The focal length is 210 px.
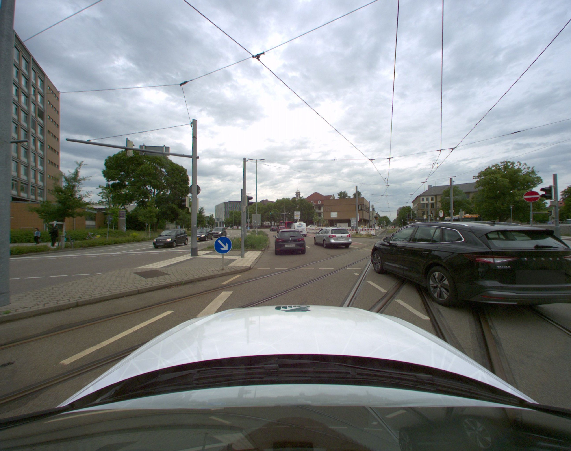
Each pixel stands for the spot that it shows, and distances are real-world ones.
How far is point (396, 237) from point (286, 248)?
6.15m

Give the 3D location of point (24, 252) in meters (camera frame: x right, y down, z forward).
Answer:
(-18.28, 1.94, 14.72)

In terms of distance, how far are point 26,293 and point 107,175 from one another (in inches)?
2161

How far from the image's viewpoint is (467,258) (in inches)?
138

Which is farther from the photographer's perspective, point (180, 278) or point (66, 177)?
point (66, 177)

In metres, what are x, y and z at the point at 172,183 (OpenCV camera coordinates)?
(-26.08, -9.03, 47.50)

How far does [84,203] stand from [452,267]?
26.3m

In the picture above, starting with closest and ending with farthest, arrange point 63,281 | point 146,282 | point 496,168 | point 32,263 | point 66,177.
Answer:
1. point 146,282
2. point 63,281
3. point 32,263
4. point 66,177
5. point 496,168

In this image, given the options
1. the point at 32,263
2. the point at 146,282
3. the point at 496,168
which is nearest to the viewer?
the point at 146,282

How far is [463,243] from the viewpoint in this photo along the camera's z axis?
373 centimetres

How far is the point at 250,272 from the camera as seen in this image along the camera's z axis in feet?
24.5

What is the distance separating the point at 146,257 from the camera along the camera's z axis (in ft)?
39.1

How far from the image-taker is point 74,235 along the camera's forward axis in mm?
26722

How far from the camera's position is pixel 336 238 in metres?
14.1

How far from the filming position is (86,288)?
513 centimetres

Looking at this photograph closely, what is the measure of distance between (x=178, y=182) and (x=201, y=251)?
134ft

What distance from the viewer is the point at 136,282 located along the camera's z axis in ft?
18.4

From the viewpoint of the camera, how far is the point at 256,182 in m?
34.0

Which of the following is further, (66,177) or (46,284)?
(66,177)

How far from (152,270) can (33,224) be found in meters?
37.8

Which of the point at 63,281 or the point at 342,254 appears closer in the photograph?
the point at 63,281

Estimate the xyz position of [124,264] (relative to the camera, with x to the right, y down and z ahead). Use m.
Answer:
(-7.33, 1.77, 9.47)

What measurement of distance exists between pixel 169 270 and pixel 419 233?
25.1 ft
